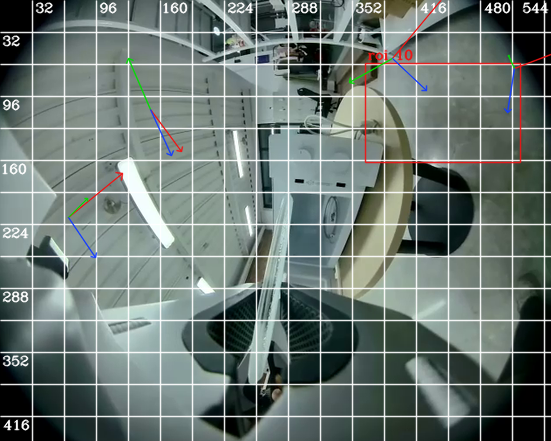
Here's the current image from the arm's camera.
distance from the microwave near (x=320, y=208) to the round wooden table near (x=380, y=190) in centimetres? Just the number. 42.5
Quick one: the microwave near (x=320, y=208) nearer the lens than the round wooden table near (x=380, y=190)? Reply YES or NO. NO
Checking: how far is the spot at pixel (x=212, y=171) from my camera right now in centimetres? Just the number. 284.2
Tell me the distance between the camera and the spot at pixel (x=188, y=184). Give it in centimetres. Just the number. 219.9
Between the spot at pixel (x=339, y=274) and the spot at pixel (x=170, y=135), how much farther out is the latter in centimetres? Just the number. 111.5
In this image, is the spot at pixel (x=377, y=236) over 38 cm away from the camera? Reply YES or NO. NO
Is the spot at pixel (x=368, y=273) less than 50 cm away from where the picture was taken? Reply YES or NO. YES
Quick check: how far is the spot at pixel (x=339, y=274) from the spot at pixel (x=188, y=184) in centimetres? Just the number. 273.9
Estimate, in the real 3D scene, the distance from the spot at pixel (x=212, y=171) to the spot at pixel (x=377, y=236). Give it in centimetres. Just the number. 333.6
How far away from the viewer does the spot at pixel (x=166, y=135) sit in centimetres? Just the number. 149.4
